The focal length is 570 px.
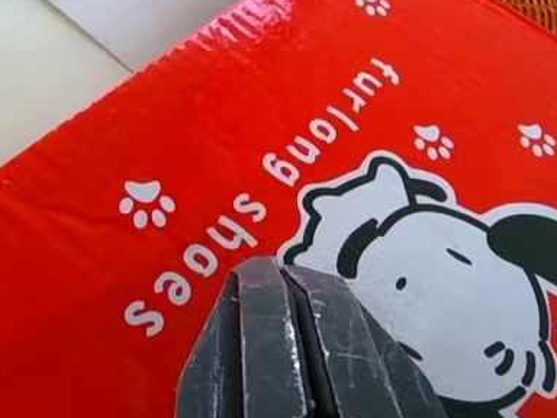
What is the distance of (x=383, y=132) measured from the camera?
5.69 inches

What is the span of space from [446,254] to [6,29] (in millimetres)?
191

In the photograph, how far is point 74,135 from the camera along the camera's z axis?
0.123m

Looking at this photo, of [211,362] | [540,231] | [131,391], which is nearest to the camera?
[211,362]

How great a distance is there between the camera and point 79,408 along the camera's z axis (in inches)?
3.81

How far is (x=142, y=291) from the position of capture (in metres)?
0.111

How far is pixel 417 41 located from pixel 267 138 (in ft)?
0.184

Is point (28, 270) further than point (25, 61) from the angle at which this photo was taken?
No

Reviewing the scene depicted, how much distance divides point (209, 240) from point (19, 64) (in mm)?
142

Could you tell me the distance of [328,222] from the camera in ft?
0.419

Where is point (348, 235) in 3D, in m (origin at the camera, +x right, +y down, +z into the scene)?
(0.015, 0.006, 0.127)

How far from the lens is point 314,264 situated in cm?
12.1

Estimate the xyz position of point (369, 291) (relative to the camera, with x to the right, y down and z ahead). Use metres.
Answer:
(0.019, 0.017, 0.120)

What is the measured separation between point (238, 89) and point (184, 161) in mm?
24

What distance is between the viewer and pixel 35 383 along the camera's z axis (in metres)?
0.097

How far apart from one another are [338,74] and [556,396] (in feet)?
0.293

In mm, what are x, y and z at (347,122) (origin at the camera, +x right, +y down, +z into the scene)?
(17, -21, 144)

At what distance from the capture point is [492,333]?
121mm

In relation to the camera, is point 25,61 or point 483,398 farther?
point 25,61

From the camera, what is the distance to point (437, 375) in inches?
4.42

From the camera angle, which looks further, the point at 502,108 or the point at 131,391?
the point at 502,108

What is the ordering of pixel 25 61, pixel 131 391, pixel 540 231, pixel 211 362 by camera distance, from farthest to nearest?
pixel 25 61
pixel 540 231
pixel 131 391
pixel 211 362

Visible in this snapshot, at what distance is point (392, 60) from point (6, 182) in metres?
0.101
